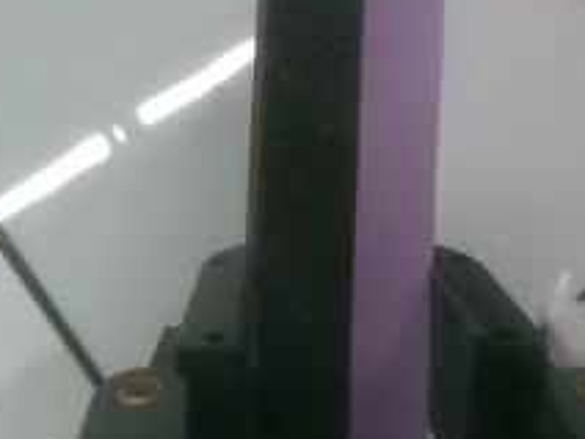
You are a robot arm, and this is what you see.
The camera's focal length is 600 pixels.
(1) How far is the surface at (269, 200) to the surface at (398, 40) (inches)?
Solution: ~1.2 inches.
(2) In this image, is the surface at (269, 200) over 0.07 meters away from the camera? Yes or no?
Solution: Yes.
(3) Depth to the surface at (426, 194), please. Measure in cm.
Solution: ~8.9 centimeters.
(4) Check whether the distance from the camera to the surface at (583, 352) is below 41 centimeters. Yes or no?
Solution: Yes.
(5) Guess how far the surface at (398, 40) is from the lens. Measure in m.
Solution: ~0.092 meters.
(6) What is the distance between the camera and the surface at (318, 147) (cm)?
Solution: ~9.2 centimeters.
